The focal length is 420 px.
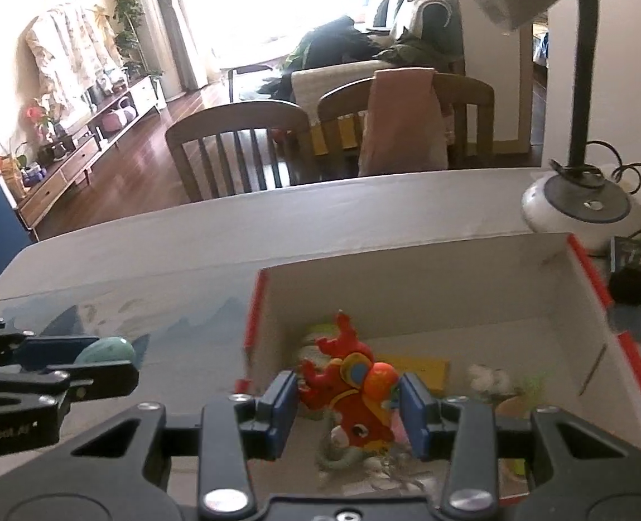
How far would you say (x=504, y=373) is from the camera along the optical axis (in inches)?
12.19

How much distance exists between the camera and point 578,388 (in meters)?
0.297

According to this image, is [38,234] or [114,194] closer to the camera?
[38,234]

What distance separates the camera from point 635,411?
19.8 centimetres

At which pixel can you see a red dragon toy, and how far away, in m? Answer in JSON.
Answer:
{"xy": [353, 389], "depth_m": 0.128}

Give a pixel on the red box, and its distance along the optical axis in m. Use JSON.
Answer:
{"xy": [632, 350], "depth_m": 0.213}

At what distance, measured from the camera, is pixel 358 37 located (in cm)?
205.2

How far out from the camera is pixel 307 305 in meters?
0.373

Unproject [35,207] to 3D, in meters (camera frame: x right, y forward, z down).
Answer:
(-1.904, 2.303, -0.380)

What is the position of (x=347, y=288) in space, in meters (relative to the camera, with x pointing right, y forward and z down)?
(0.023, 0.361, 0.025)

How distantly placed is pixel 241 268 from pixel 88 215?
8.980ft

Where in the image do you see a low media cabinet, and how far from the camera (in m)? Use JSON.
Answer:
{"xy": [80, 160], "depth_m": 2.785}

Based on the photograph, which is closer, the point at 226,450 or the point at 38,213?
the point at 226,450

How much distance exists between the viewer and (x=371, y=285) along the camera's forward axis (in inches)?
14.09

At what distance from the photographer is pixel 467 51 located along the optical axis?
170.1cm

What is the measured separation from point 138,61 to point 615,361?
4.637 m

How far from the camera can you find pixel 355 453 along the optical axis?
28.8cm

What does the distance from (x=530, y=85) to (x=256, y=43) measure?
2.703 meters

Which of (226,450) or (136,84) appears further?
(136,84)

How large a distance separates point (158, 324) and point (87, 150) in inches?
120.63
